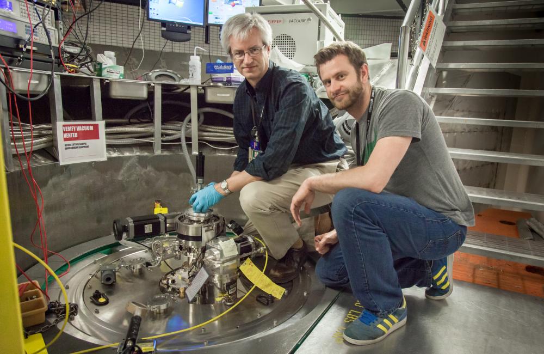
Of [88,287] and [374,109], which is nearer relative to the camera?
[374,109]

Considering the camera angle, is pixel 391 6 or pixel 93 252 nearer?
pixel 93 252

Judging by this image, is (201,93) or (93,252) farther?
(201,93)

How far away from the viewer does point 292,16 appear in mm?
2619

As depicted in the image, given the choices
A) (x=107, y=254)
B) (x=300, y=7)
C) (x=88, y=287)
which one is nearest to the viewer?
(x=88, y=287)

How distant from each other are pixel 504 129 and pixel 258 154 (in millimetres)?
2857

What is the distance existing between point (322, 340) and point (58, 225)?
1.64 metres

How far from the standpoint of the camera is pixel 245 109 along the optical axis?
2045 mm

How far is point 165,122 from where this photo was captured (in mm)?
2951

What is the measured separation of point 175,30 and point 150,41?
14.8 inches

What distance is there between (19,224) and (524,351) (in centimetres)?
220

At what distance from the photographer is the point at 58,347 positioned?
1324 mm

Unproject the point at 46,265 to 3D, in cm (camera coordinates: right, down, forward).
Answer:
(-77, 30, 131)

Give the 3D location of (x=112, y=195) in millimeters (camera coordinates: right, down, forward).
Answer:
(-1037, 118, 2482)

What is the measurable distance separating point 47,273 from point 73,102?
1.43 m

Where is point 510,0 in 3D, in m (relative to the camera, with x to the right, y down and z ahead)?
(1.69, -1.25, 2.71)

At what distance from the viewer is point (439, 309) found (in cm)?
159

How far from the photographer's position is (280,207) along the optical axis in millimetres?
1862

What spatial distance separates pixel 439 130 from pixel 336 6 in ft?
11.0

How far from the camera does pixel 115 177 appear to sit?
2.48m

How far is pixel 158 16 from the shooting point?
9.32 feet

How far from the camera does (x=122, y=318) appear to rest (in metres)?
1.56

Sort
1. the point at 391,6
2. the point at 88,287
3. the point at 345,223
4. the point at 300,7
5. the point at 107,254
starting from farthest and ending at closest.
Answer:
the point at 391,6, the point at 300,7, the point at 107,254, the point at 88,287, the point at 345,223
